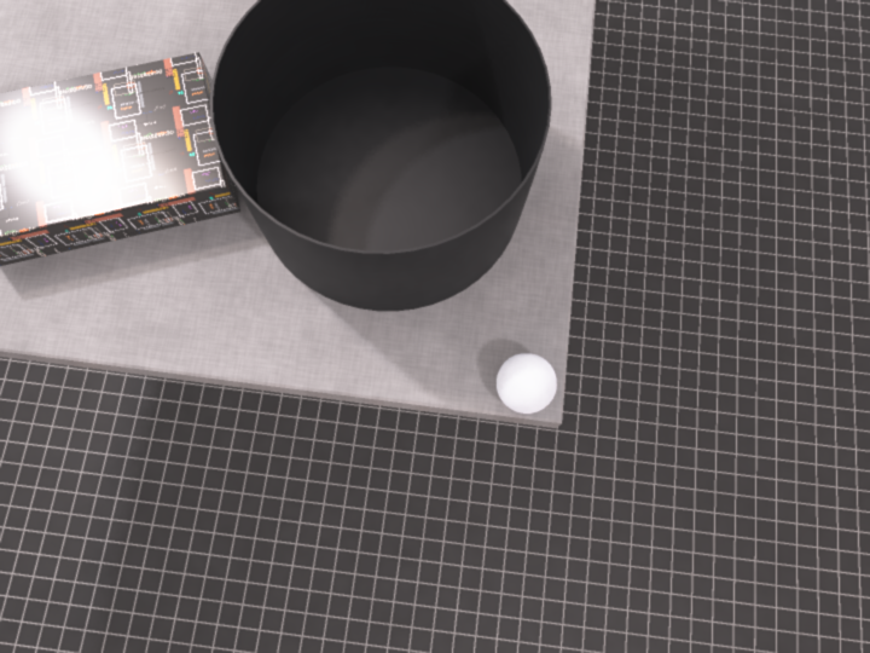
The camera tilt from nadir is 16°.
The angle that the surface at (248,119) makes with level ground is 89°.
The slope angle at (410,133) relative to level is 0°.
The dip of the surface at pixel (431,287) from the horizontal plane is 89°.
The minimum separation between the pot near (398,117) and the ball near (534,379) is 6.6 centimeters.
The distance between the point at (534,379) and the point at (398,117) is 24.9 centimeters.
